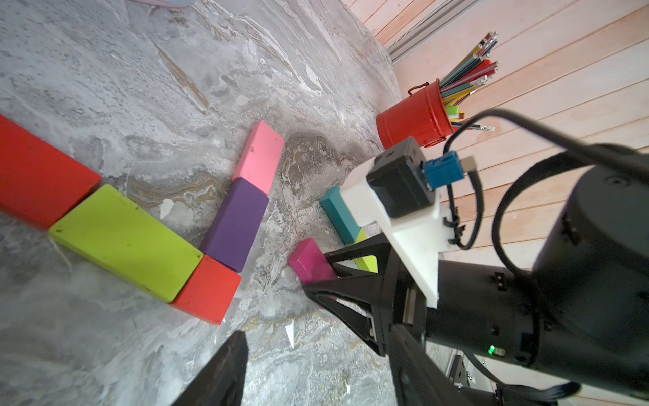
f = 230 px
Query: How about the red cube, does it exceed 0.6 inches across?
Result: yes
Query: How far apart, point to point, are the purple block at column 235, row 224 and the lime block at column 126, row 242? Use inches. Answer in a sentence.
Result: The vector from the purple block at column 235, row 224 to the lime block at column 126, row 242 has a length of 2.3 inches.
Query: What would you say the width of the pink block at column 261, row 156 is? Use inches. Answer in a sentence.
Result: The real-world width of the pink block at column 261, row 156 is close to 1.2 inches.
Query: In terms of depth, which comes first from the camera: the pink block at column 261, row 156 or the red cube? Answer in a sentence.
Result: Comparing the pink block at column 261, row 156 with the red cube, the nearer to the camera is the red cube.
Query: At what distance from the camera does the purple block at column 235, row 224 appear? Use inches. Answer in a sentence.
Result: The distance from the camera to the purple block at column 235, row 224 is 6.3 inches.
